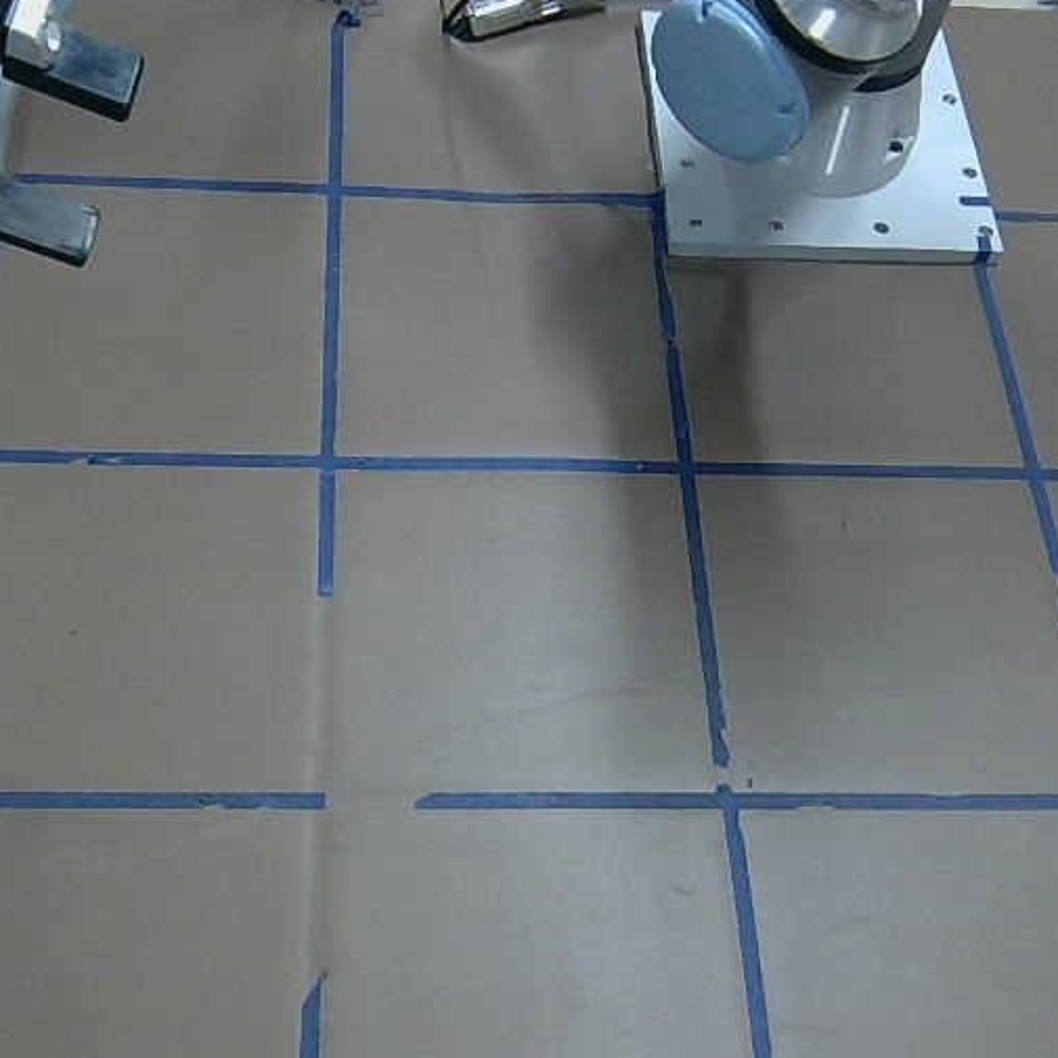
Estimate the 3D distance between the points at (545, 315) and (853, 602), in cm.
29.8
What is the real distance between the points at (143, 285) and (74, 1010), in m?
0.51
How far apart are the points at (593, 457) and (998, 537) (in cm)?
27.2
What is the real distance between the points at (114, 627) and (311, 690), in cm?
13.0
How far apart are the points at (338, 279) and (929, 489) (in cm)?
43.4
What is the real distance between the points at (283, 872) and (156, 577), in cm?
21.3
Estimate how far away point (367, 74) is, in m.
1.16
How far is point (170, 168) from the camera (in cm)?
109.3
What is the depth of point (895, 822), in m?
0.87
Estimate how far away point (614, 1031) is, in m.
0.80
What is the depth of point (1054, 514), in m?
0.98
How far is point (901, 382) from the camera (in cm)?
103.1
